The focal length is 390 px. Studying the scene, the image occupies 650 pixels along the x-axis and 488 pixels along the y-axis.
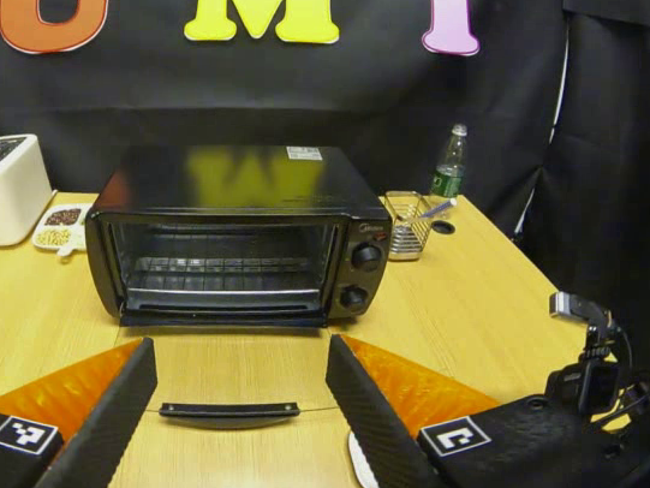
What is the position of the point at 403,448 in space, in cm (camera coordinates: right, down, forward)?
(2.2, 5.9, 8.2)

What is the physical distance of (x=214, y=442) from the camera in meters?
0.314

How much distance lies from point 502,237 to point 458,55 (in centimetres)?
48.3

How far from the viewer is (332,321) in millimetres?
481

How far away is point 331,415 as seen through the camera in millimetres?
363

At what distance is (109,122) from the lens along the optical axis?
65.7 cm

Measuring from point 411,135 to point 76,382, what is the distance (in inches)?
34.67

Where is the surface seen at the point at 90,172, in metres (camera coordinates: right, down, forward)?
(-0.502, -0.163, 0.701)

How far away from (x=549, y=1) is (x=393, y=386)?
1136 mm

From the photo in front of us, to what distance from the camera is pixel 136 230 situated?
42.5cm

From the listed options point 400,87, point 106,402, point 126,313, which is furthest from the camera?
point 400,87

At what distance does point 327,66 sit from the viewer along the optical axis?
0.728 m

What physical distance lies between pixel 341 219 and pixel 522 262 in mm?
415

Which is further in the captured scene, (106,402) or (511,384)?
(511,384)

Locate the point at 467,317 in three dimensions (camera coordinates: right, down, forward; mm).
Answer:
(200, 121, 501)

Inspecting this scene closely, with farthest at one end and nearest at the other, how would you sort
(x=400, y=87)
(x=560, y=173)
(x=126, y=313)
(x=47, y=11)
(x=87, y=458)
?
(x=560, y=173), (x=400, y=87), (x=47, y=11), (x=126, y=313), (x=87, y=458)

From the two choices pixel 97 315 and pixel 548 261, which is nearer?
pixel 97 315

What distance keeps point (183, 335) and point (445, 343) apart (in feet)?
1.048

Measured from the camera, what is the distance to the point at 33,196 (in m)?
0.524

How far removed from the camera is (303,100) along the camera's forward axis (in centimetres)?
75.3

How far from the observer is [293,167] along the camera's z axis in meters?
0.456

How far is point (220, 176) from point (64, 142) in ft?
1.661

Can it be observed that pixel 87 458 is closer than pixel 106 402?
Yes
